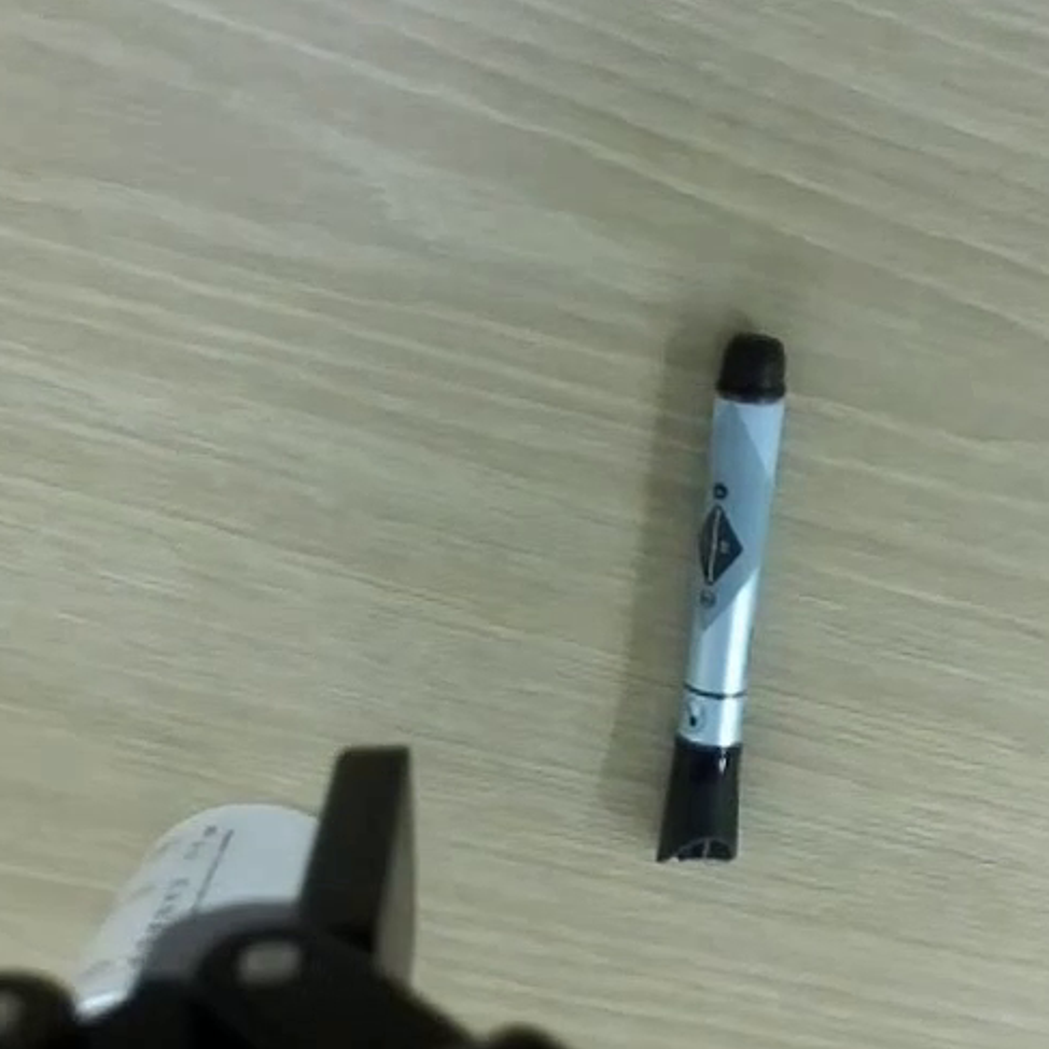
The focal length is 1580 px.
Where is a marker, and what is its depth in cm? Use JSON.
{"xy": [748, 380], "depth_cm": 35.3}
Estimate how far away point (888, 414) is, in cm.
36.8
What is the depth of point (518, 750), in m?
0.399
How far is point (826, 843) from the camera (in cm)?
41.1
